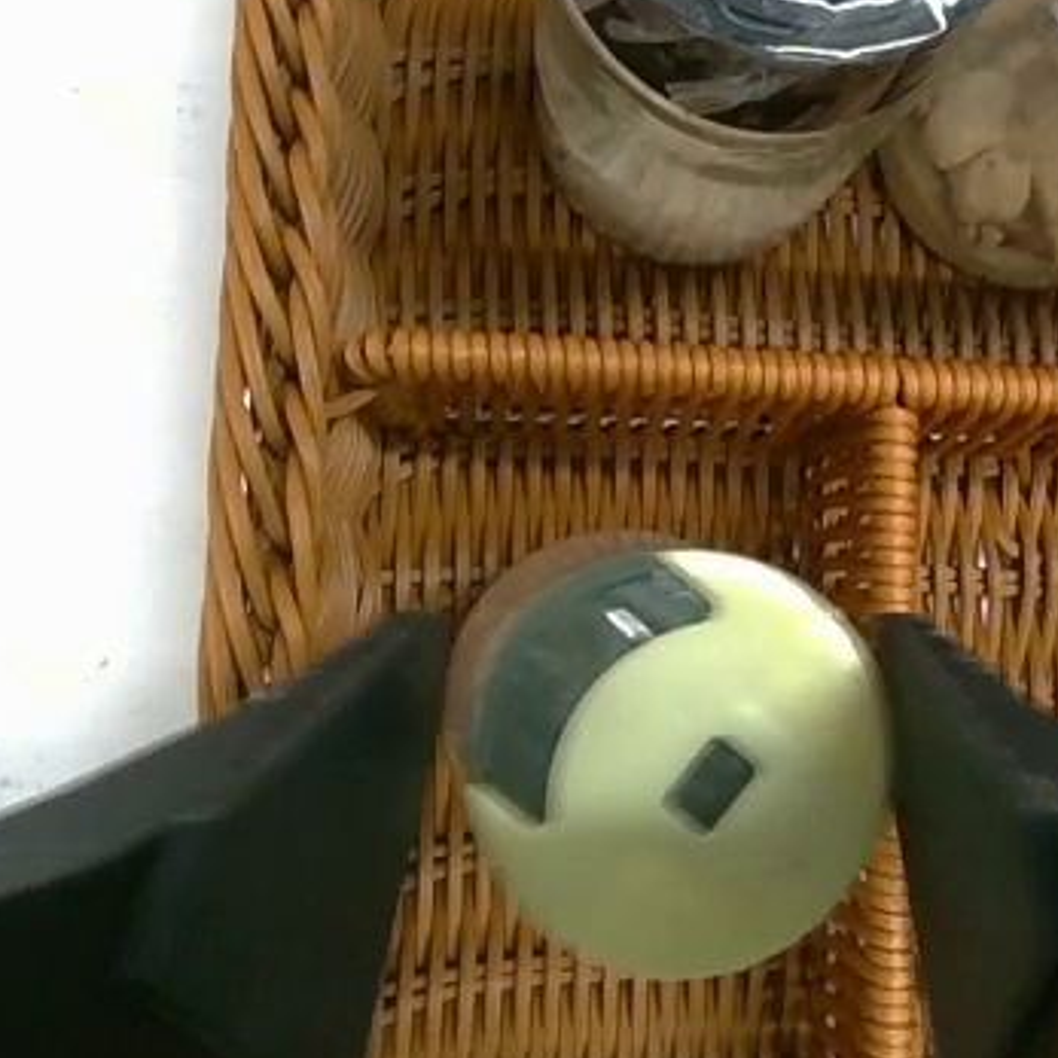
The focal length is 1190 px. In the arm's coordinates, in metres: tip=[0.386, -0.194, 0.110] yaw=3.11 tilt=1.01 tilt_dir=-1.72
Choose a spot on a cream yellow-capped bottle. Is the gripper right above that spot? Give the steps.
Cream yellow-capped bottle: pixel (666, 751)
Spot straight below the gripper: (653, 640)
Gap right in the picture ≈ -0.002 m
Gap up in the picture ≈ -0.012 m
Picture right, in the arm's axes = (cos(yaw), sin(yaw)) = (cos(3.11), sin(3.11)) = (-1.000, 0.032)
Picture up, in the arm's axes = (-sin(yaw), cos(yaw)) = (-0.032, -1.000)
Move = gap right * picture right + gap up * picture up = -0.002 * (-1.000, 0.032) + (-0.012) * (-0.032, -1.000) = (0.002, 0.012) m
Goal = tip + move = (0.386, -0.194) + (0.002, 0.012) = (0.388, -0.182) m
Length of the move = sqrt(0.002^2 + 0.012^2) = 0.012 m
Lined up (within 0.02 m)? 0.012 < 0.02, so yes
